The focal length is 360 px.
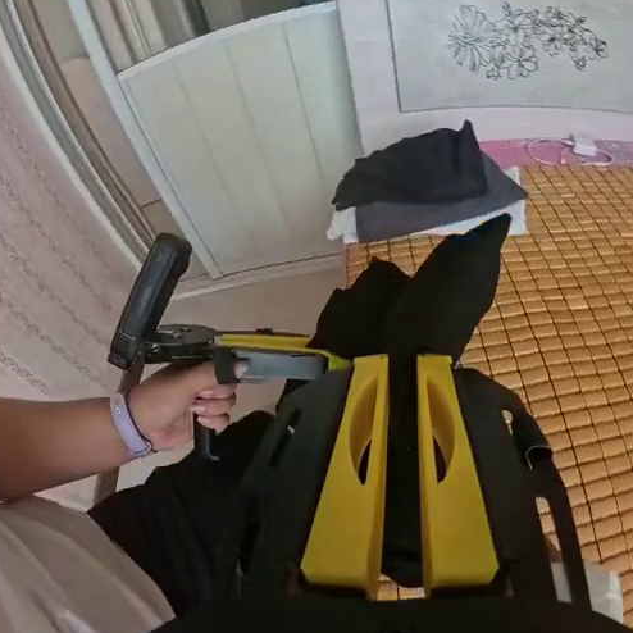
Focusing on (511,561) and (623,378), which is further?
(623,378)

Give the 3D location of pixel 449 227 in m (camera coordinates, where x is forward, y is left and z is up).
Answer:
(0.608, -0.232, 0.165)

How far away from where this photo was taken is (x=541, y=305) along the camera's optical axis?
1.583ft

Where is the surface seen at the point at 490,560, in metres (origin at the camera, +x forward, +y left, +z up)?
(0.050, -0.029, -0.044)

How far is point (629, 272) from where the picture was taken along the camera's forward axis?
0.476 m

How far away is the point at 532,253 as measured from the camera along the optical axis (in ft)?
1.808

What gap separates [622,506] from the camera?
0.283m

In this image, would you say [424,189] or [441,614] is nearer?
[441,614]

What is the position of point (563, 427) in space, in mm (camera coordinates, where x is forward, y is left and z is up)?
(366, -307, -138)

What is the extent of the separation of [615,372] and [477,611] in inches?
20.71

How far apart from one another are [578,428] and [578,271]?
0.295 m

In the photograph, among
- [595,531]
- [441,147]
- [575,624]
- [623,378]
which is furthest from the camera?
[441,147]

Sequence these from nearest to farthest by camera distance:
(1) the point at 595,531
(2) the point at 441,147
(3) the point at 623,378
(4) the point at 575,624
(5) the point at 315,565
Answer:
(4) the point at 575,624
(5) the point at 315,565
(1) the point at 595,531
(3) the point at 623,378
(2) the point at 441,147

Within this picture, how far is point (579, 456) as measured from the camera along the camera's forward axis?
338mm

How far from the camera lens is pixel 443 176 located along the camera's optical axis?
0.603 m

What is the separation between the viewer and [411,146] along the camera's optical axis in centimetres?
63.2

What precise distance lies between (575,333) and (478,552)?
1.718 ft

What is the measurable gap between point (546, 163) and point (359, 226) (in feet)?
1.672

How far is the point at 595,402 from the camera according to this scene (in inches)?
14.58

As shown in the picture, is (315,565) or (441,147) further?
(441,147)

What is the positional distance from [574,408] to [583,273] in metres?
0.262

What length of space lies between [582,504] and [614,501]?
46 millimetres

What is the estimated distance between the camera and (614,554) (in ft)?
0.835
